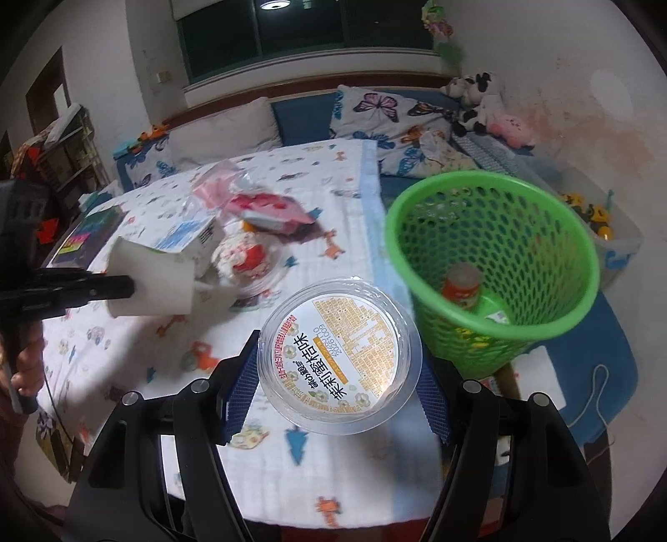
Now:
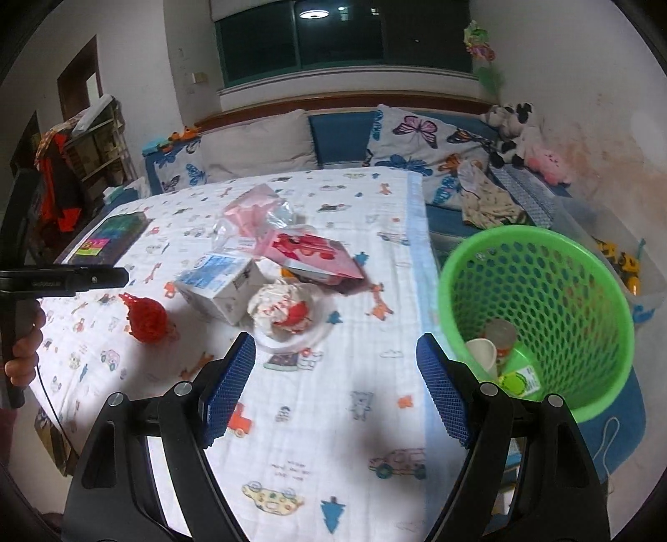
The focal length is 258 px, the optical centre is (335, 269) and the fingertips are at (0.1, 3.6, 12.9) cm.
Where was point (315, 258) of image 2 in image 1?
[268, 208]
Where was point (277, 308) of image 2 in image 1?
[236, 252]
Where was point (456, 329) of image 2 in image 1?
[408, 266]
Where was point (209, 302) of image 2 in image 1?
[178, 257]
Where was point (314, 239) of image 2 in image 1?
[269, 195]
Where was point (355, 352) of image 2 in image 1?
[310, 287]
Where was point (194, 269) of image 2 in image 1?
[167, 236]
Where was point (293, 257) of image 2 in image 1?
[248, 208]
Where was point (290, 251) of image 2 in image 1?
[246, 204]
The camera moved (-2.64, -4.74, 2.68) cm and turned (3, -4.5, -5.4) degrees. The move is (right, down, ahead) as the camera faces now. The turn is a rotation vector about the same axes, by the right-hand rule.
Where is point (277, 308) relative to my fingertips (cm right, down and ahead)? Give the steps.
In image 1: (236, 252)
Lens distortion: small
With the camera's turn undone = (236, 252) rotated by (-3, 4.5, 5.4) degrees = (260, 258)
Parallax in y = 258 - 308 = -50 px
Pixels from centre = 258 - 269 = -11 px
Depth = (focal length * move down - pixels from centre * move ahead) / parallax = (258 * (-4.74) - (-11) * 2.68) / (-50) = (-1222.92 - (-29.48)) / (-50) = -1193.44 / (-50) = 23.9 cm
Right of the camera = (x - centre x) * depth / focal length = (277 - 335) * 23.9 / 258 = -5.4 cm
Down from the camera = (y - centre y) * depth / focal length = (308 - 269) * 23.9 / 258 = 3.6 cm
From the fingertips = (right, down, depth) - fingertips = (-5.4, 3.6, 23.9) - (0.1, 3.6, 12.9) = (-5.5, 0.0, 11.0) cm
Between the fingers? no
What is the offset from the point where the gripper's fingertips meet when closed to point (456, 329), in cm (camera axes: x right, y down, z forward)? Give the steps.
In image 1: (408, 266)
Lens distortion: too large to triangulate
Depth by eye ~ 21.2 cm
Right of the camera ~ 11.0 cm
Down from the camera ~ 5.5 cm
From the fingertips = (right, down, depth) - fingertips = (11.0, 5.5, 21.2) - (0.1, 3.6, 12.9) = (10.9, 1.9, 8.3) cm
Between the fingers? no
